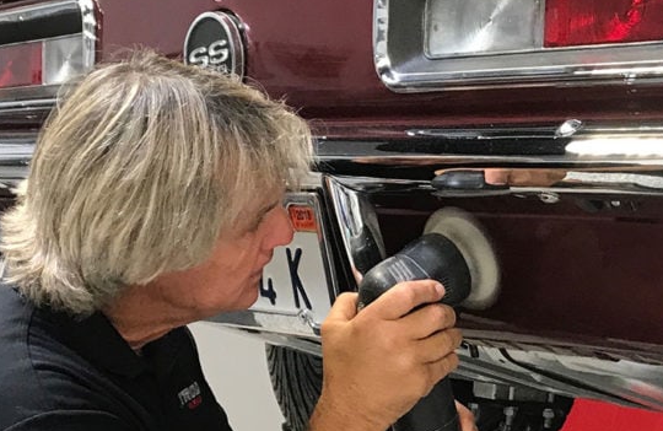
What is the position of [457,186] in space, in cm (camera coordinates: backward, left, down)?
(-108, -13, -3)

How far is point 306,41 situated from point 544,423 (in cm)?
110

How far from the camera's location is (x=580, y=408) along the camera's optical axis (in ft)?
8.09

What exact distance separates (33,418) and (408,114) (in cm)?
52

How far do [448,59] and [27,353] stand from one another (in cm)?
57

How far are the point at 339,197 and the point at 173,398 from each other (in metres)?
0.45

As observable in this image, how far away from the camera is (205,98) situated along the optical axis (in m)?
1.21

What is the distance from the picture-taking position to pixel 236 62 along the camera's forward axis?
1373mm

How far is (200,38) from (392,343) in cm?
55

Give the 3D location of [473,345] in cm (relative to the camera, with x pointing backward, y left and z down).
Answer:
(-125, -17, 15)

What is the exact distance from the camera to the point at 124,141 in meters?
1.17

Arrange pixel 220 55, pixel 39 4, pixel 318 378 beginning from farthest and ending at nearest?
pixel 318 378 → pixel 39 4 → pixel 220 55

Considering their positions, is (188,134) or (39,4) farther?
(39,4)

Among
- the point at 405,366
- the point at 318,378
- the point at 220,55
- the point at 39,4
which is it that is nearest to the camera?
the point at 405,366

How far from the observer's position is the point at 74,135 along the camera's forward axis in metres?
1.19

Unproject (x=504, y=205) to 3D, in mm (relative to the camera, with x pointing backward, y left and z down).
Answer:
(-1082, -174, -10)

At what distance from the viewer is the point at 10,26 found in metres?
1.74

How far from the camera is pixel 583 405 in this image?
2.47m

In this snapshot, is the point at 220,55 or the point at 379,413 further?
the point at 220,55

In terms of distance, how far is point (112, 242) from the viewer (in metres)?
1.18

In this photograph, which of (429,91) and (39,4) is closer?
(429,91)

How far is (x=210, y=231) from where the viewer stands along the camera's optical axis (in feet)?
3.92

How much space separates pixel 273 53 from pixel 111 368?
17.1 inches
